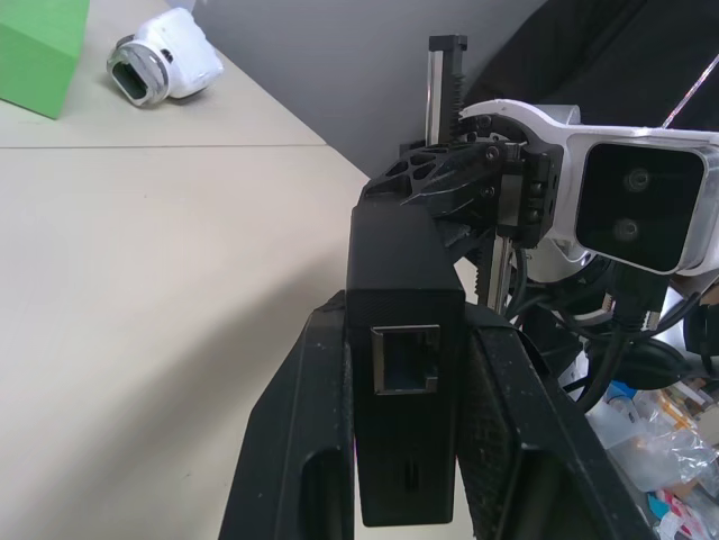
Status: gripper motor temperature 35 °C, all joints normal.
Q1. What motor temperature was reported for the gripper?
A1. 35 °C

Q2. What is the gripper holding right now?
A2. A black box-like object with a square opening.

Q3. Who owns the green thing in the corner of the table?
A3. Can't tell from the photo.

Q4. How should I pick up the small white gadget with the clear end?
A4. Grip it gently by its white body and avoid squeezing or scratching the clear end.

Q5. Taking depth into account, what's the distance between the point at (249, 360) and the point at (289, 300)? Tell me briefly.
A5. About 71 mm apart.

